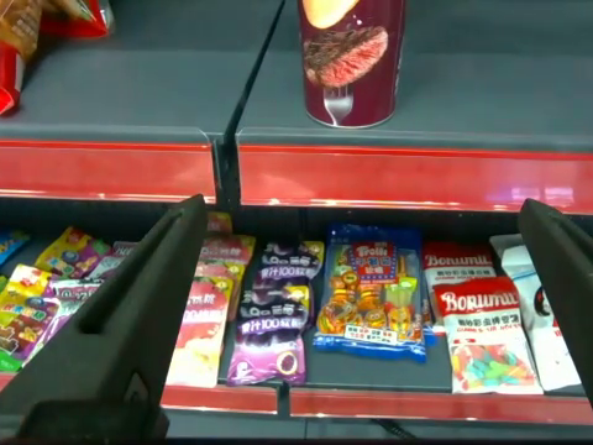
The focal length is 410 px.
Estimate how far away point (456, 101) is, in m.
0.301
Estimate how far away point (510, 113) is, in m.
0.287
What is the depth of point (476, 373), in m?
0.572
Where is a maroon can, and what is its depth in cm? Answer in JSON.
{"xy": [351, 29], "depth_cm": 23.1}
